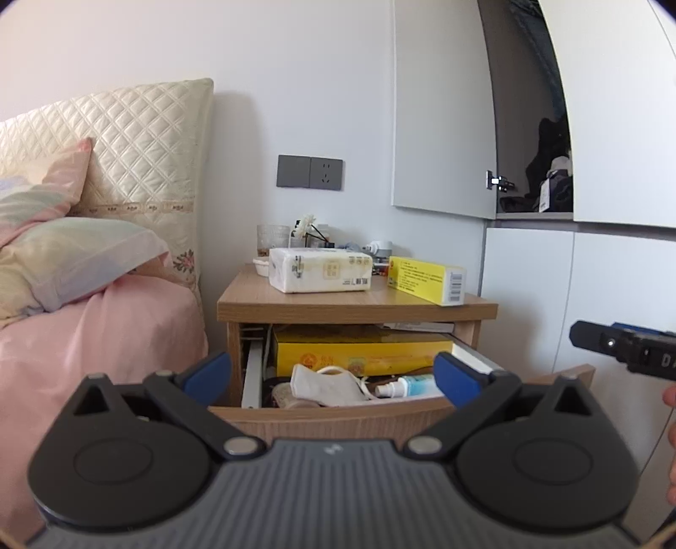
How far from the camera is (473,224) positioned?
2.943 feet

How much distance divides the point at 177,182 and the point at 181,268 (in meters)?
0.191

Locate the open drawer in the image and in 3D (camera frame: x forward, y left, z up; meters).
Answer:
[338,416], at (0.186, -0.002, -0.086)

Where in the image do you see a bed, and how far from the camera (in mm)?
[84, 338], 240 mm

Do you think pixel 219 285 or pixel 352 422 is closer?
pixel 352 422

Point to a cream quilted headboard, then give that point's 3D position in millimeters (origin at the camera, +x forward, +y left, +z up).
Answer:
(148, 139), at (563, 424, 320)

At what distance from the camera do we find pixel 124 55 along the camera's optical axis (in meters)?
0.590

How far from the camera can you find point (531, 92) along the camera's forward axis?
82.2 centimetres

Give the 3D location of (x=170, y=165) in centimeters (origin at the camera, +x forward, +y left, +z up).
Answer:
(58.8, 36.4, 25.5)

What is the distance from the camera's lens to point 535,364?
0.663 metres

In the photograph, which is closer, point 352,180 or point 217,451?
point 217,451

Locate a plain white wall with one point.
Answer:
(295, 85)

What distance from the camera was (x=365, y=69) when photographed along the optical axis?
29.72 inches

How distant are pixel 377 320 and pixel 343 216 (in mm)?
479

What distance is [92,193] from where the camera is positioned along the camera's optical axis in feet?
1.779

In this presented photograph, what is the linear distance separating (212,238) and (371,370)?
0.545 meters

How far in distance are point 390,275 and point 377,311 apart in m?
0.156

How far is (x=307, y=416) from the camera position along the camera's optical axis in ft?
0.604

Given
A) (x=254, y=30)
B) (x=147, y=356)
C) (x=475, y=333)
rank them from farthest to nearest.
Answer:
1. (x=254, y=30)
2. (x=475, y=333)
3. (x=147, y=356)

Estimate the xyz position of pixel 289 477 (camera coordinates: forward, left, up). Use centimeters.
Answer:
(5.0, 0.9, -3.7)

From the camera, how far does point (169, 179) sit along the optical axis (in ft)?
1.940
